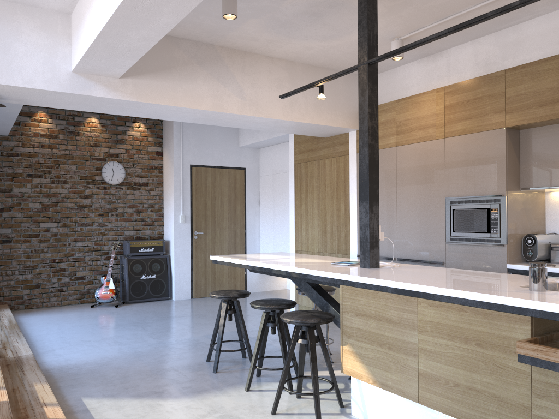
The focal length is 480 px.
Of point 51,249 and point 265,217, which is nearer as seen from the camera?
point 51,249

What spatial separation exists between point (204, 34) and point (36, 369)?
3.07m

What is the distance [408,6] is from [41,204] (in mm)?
5634

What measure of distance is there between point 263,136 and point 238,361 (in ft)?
13.5

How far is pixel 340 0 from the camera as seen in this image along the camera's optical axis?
3.58 m

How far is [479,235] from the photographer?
419 centimetres

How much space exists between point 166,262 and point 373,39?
17.2ft

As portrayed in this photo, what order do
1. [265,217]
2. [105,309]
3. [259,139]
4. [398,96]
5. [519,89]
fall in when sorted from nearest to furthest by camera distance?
[519,89] → [398,96] → [105,309] → [259,139] → [265,217]

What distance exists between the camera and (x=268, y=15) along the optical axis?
383cm

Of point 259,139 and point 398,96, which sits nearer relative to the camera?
point 398,96

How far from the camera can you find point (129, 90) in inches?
159

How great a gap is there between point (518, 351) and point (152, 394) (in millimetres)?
2521

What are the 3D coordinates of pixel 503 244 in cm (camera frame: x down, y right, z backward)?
(23, 185, -399)

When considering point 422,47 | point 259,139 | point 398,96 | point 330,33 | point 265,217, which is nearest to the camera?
point 330,33

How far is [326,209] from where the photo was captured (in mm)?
5951

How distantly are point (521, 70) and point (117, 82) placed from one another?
10.7 feet

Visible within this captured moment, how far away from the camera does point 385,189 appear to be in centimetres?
512

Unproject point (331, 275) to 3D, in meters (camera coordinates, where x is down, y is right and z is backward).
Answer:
(0.38, 0.33, -3.10)

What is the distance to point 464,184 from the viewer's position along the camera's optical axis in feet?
14.1

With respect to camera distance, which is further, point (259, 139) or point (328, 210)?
point (259, 139)

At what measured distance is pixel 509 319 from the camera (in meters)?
2.09

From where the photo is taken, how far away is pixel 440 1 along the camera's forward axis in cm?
362

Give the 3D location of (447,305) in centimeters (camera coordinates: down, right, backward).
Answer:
(43, 82, -236)
